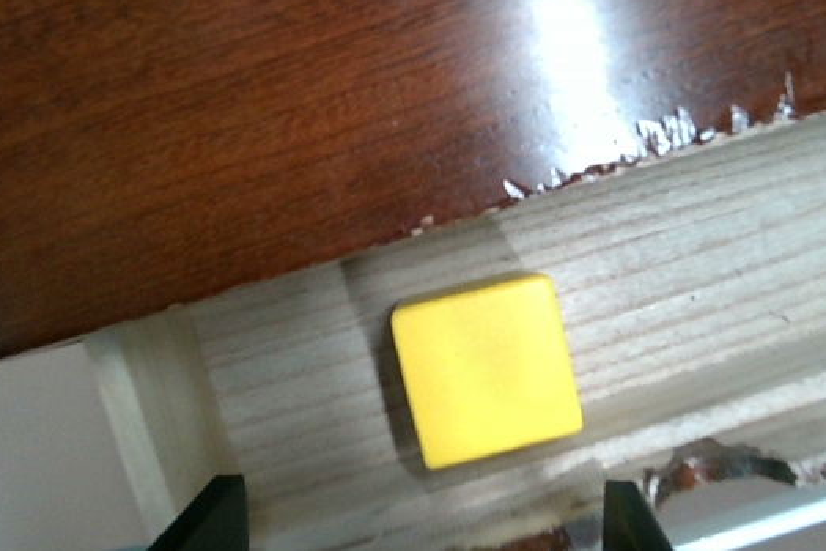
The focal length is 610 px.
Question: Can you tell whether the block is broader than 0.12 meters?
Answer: No

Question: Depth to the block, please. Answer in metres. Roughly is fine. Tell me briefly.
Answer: About 0.18 meters from the camera.

